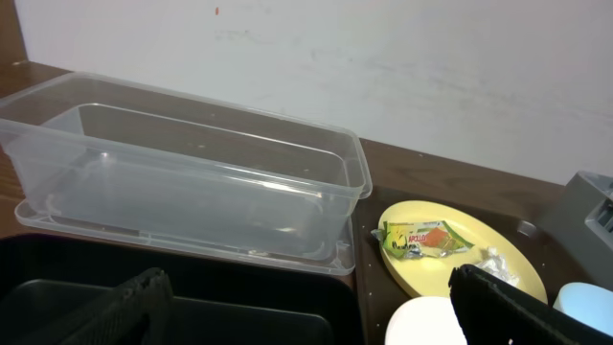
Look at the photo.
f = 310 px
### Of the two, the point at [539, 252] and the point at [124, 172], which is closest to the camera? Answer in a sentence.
Of the point at [124, 172] and the point at [539, 252], the one nearer the lens is the point at [124, 172].

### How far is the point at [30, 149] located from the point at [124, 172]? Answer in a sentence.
Going straight from the point at [30, 149] to the point at [124, 172] covers 7.5 cm.

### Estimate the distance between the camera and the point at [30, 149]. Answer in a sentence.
In camera coordinates, the point at [30, 149] has a depth of 25.1 cm.

